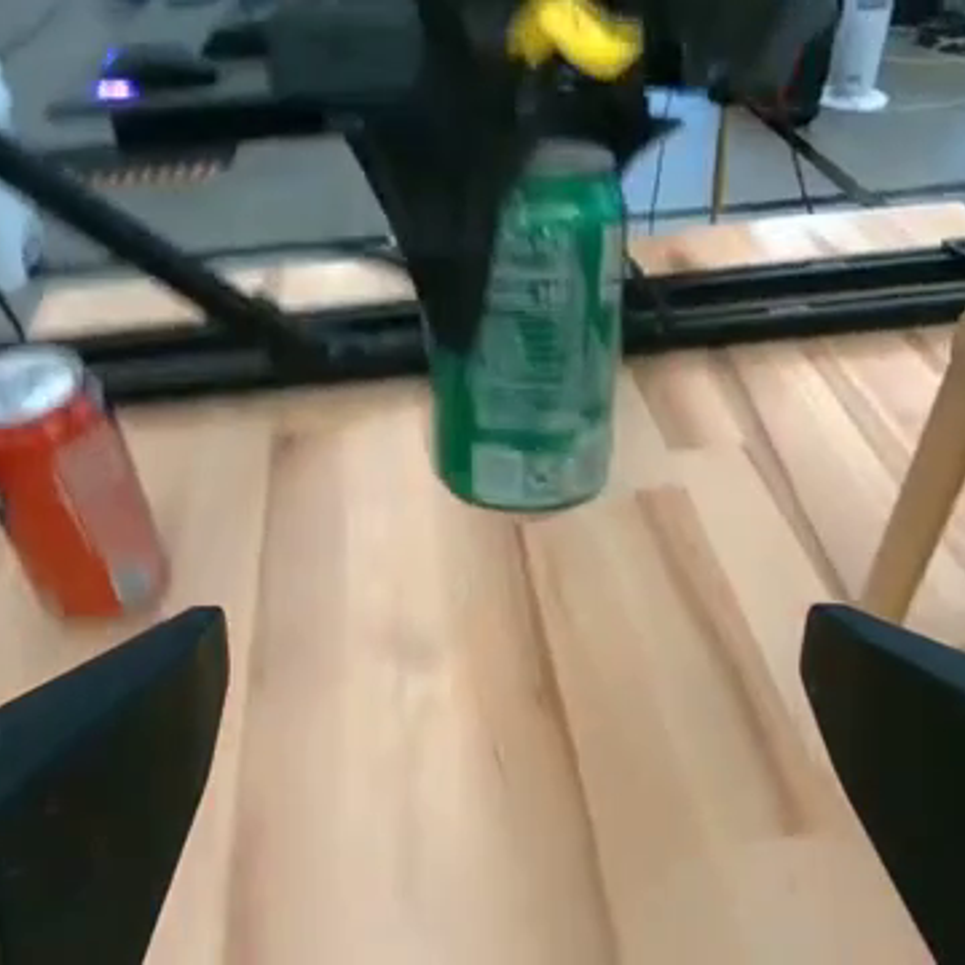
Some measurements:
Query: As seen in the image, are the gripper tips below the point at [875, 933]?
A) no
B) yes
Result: A) no
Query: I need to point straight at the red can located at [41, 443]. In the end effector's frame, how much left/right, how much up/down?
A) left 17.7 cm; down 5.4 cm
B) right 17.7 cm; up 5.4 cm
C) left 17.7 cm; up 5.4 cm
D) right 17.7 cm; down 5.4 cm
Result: A) left 17.7 cm; down 5.4 cm
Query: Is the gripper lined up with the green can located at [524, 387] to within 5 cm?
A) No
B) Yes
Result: B) Yes
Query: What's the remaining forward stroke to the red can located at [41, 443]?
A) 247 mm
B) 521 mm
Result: A) 247 mm
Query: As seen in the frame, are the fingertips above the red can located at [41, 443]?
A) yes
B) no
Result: B) no
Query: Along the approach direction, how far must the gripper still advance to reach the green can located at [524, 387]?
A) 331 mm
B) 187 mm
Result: B) 187 mm
